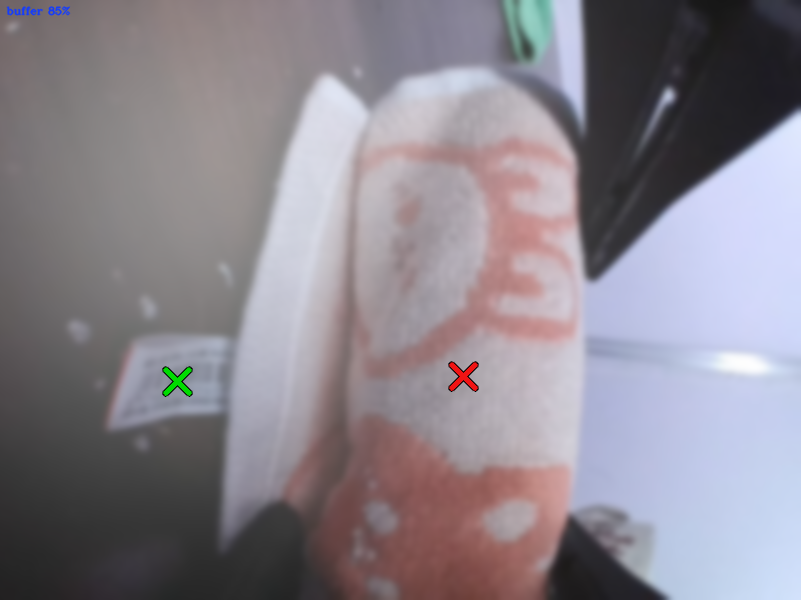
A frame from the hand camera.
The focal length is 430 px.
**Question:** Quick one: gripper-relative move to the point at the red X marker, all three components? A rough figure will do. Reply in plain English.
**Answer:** 8mm to the right, 47mm up and 4mm back to reach the point at the red X marker.

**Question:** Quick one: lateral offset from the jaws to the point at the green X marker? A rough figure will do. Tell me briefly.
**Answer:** Roughly 42mm to the left.

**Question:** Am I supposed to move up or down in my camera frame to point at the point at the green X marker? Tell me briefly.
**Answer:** Move the hand up.

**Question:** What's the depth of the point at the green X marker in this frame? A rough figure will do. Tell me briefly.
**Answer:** Maybe 66mm.

